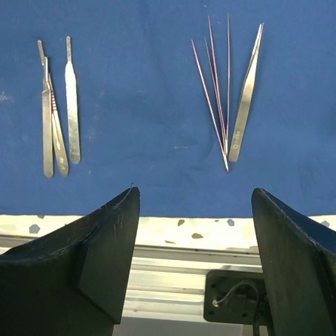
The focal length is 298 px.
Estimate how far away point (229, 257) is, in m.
0.35
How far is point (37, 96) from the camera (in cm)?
29.2
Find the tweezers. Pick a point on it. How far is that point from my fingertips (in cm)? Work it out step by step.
Where the fingertips would meet: at (195, 195), depth ≈ 14.9 cm
Tweezers: at (246, 95), depth ≈ 28.4 cm
Forward = object depth − fingertip depth = 28.4 − 14.9 = 13.5 cm
Right of the fingertips ≈ 4.8 cm
Down from the fingertips ≈ -8.0 cm
Total distance = √(forward² + right² + down²) = √(13.5² + 4.8² + (-8.0)²) = 16.4 cm
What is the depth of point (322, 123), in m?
0.29
